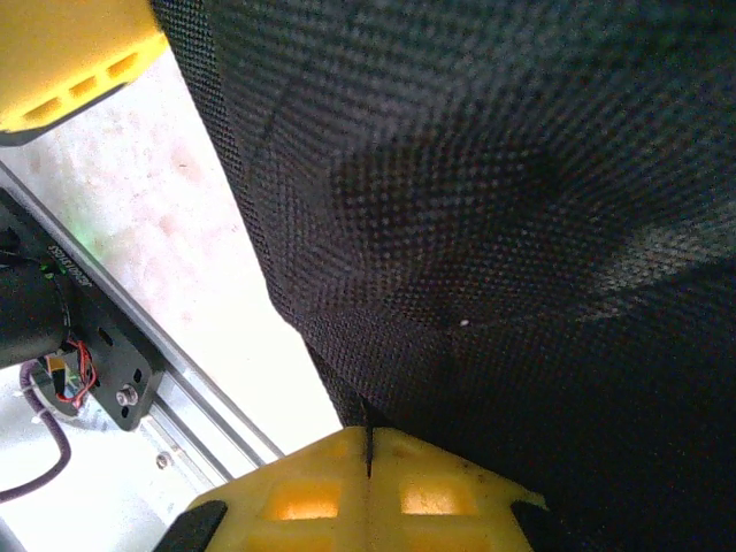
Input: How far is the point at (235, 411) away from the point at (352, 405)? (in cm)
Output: About 18.0 cm
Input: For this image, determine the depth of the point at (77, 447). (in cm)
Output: About 35.6 cm
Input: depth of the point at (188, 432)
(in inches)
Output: About 11.1 in
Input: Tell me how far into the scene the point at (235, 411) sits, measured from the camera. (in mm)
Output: About 255 mm
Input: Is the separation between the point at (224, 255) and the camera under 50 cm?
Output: Yes
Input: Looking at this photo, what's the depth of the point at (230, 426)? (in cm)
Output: About 26.1 cm
